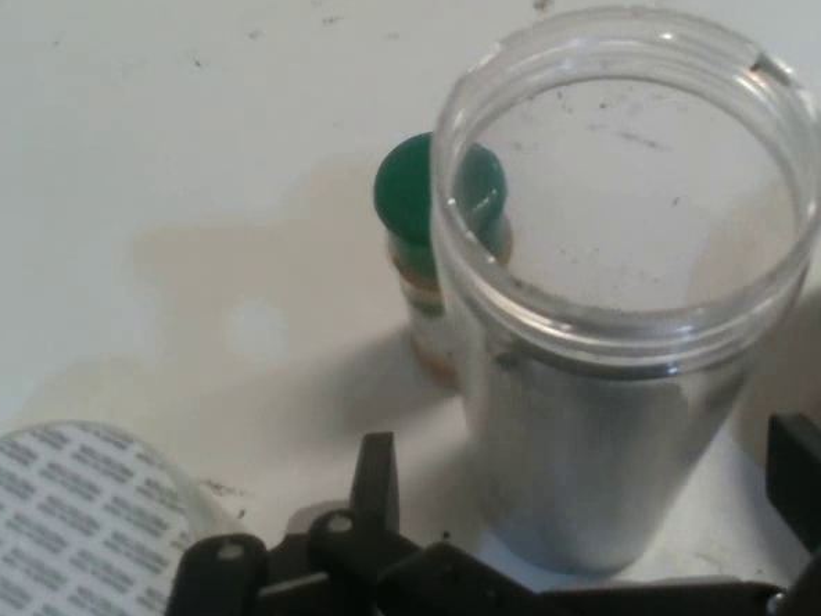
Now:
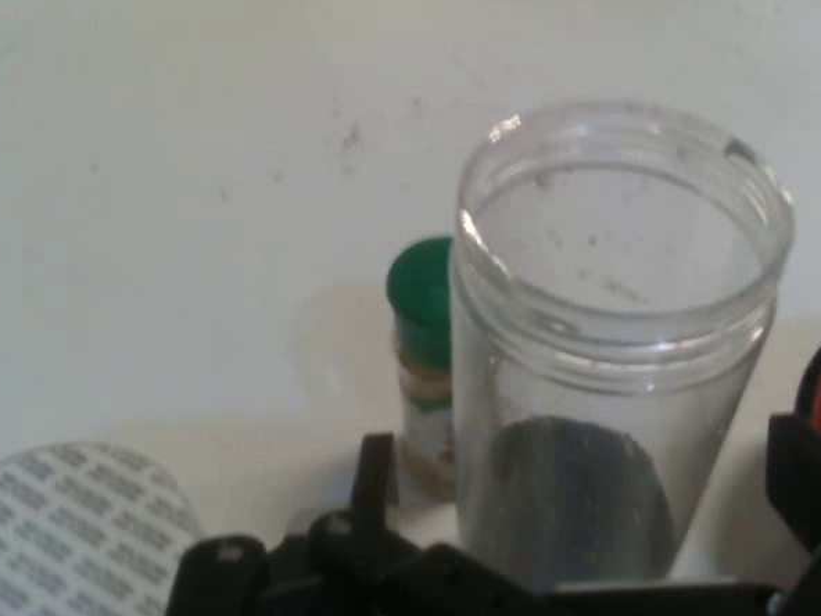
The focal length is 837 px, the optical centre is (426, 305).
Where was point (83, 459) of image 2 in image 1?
[66, 441]
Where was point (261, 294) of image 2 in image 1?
[249, 177]
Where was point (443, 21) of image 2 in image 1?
out of view
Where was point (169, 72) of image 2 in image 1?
out of view
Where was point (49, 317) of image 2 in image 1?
[30, 217]
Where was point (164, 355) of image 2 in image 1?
[155, 253]
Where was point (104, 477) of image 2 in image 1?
[90, 459]
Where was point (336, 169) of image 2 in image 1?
[317, 21]
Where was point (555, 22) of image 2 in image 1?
out of view
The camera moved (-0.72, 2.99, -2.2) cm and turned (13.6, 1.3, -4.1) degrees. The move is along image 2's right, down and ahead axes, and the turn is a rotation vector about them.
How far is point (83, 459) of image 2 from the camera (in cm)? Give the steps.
In image 1: (66, 441)
Lens distortion: small
With the camera's turn undone = (66, 441) rotated by (-13.6, -1.3, 4.1) degrees = (1, 630)
Disparity in y = 630 - 459 = 171 px
Pixels from centre = 630 - 305 = 325 px
Depth = (focal length · move down - pixels from centre · move ahead) / disparity = (837 · 2.99 - 325 · (-2.2)) / 171 = (2502.63 - (-715)) / 171 = 3217.63 / 171 = 18.8 cm
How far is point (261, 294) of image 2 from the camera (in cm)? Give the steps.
In image 1: (249, 177)
Lens distortion: small
With the camera's turn undone = (249, 177) rotated by (-13.6, -1.3, 4.1) degrees = (233, 364)
Disparity in y = 364 - 294 = 70 px
Pixels from centre = 364 - 305 = 59 px
Depth = (focal length · move down - pixels from centre · move ahead) / disparity = (837 · 2.99 - 59 · (-2.2)) / 70 = (2502.63 - (-129.8)) / 70 = 2632.43 / 70 = 37.6 cm
